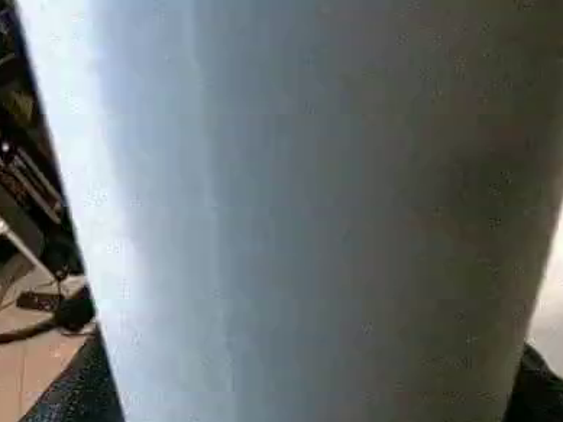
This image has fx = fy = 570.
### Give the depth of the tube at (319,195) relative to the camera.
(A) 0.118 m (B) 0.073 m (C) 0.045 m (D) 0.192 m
(C) 0.045 m

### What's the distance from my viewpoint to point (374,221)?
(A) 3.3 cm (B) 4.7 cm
(B) 4.7 cm

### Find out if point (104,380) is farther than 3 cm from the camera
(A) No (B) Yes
(B) Yes

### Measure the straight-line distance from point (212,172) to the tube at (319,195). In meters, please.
0.009 m

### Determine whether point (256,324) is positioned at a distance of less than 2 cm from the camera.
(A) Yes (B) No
(B) No

